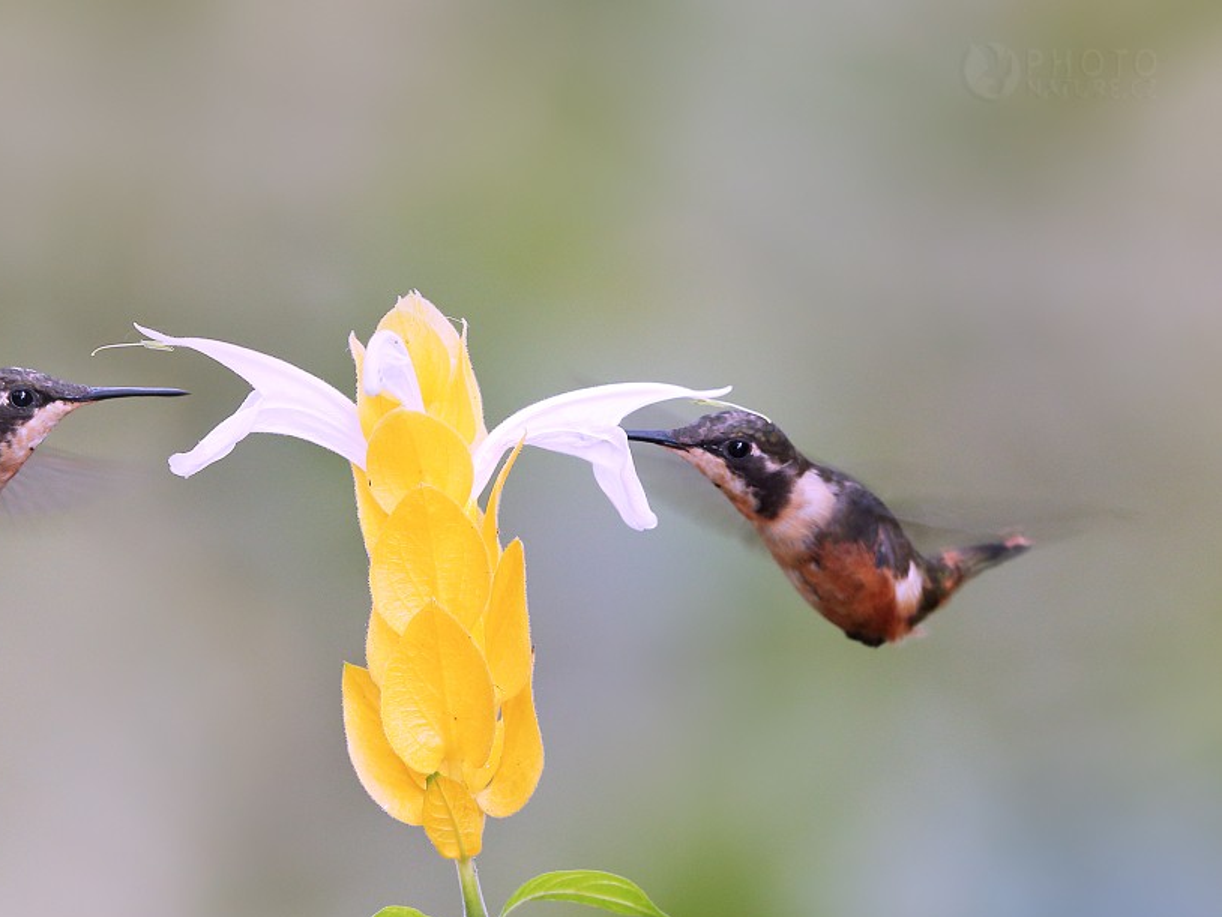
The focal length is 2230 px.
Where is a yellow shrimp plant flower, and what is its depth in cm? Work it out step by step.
Position in the image: (439, 556)
Endpoints: (403, 297), (473, 853)
Span in the image = √((473 - 403)² + (853 - 297)²) = 560 px
Real span ≈ 7.5 cm
Depth = focal length · real span / span in the image = 2230 · 7.5 / 560 = 29.9 cm
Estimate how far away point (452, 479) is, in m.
0.296
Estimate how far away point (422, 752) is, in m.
0.300
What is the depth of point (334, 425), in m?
0.304
